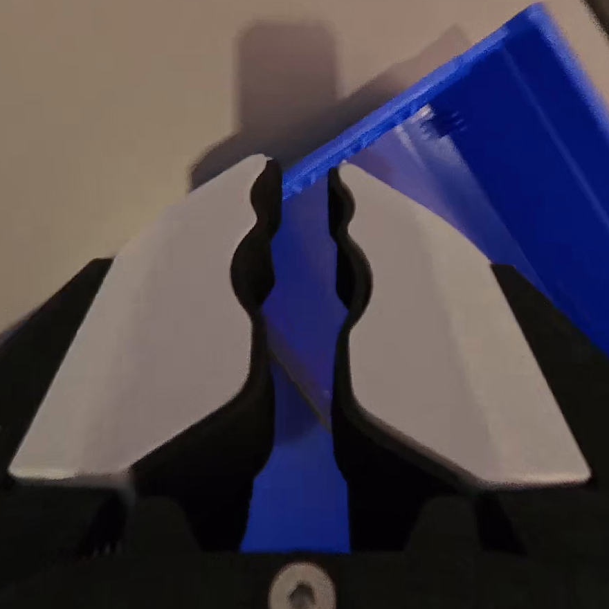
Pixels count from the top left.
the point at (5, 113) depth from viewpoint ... 25 centimeters
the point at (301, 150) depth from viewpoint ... 27 centimeters
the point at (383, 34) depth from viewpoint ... 26 centimeters
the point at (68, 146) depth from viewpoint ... 26 centimeters
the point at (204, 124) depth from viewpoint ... 26 centimeters
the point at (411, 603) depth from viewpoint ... 5 centimeters
